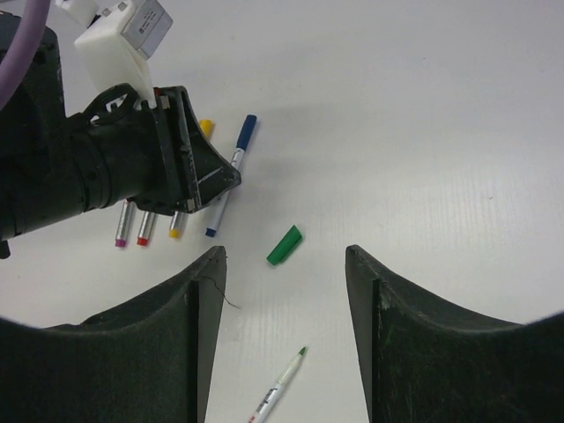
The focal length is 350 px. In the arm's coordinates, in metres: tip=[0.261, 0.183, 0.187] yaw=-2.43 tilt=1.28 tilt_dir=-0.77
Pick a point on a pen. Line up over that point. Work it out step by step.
Pen: at (270, 398)
Going straight down, the gripper lands at: (342, 302)
Offset right in the picture ≈ -0.064 m
Offset up in the picture ≈ -0.077 m
Picture right, in the arm's axes = (cos(yaw), sin(yaw)) = (cos(-2.43), sin(-2.43)) = (-0.757, -0.653)
Picture up, in the arm's axes = (-sin(yaw), cos(yaw)) = (0.653, -0.757)
Move = offset right × picture right + offset up × picture up = -0.064 × (-0.757, -0.653) + (-0.077) × (0.653, -0.757) = (-0.002, 0.100) m
New position = tip + move = (0.261, 0.183) + (-0.002, 0.100) = (0.259, 0.283) m
Length of the move = √((-0.002)² + 0.100²) = 0.100 m
Lined up already (within 0.02 m)? 0.100 ≥ 0.02, so no
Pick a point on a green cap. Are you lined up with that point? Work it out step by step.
Green cap: at (293, 238)
Going straight down, the gripper lands at: (342, 302)
Offset right in the picture ≈ -0.041 m
Offset up in the picture ≈ 0.060 m
Picture right, in the arm's axes = (cos(yaw), sin(yaw)) = (cos(-2.43), sin(-2.43)) = (-0.757, -0.653)
Picture up, in the arm's axes = (-sin(yaw), cos(yaw)) = (0.653, -0.757)
Move = offset right × picture right + offset up × picture up = -0.041 × (-0.757, -0.653) + 0.060 × (0.653, -0.757) = (0.070, -0.019) m
New position = tip + move = (0.261, 0.183) + (0.070, -0.019) = (0.331, 0.164) m
Length of the move = √(0.070² + (-0.019)²) = 0.073 m
Lined up (within 0.02 m)? 0.073 ≥ 0.02, so no
